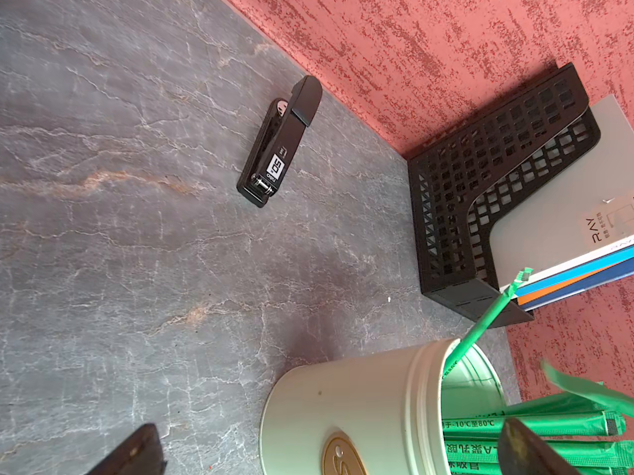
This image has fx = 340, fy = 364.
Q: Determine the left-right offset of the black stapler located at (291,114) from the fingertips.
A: 1.5 inches to the left
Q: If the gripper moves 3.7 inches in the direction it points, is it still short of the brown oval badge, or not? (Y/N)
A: N
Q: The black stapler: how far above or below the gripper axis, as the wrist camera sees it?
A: 1.7 inches up
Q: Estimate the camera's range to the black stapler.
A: 13.6 inches
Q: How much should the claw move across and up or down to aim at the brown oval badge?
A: 0.3 inches to the right, then 4.8 inches down
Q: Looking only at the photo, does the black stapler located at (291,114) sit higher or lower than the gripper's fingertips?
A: higher
